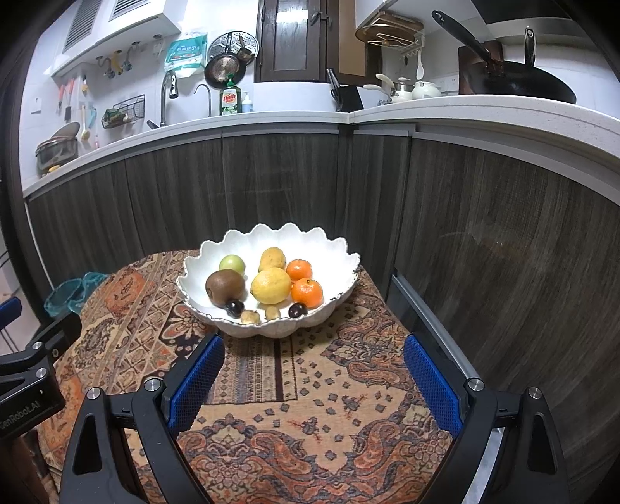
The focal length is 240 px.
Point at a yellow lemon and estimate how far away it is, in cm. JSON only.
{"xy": [270, 285], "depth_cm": 33.3}
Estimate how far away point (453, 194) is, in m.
0.32
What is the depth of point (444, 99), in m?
0.26
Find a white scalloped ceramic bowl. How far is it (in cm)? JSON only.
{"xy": [271, 240], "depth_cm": 47.6}
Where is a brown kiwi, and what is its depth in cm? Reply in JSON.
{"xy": [225, 286], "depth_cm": 33.5}
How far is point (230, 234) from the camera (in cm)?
45.1
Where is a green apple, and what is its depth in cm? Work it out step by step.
Pixel: (231, 263)
Edges: (220, 261), (245, 267)
Span in the image = √((245 − 220)² + (267 − 261)²) = 26 px
Actual span ≈ 4.4 cm
Depth = focal length × actual span / span in the image = 240 × 4.4 / 26 = 40.6 cm
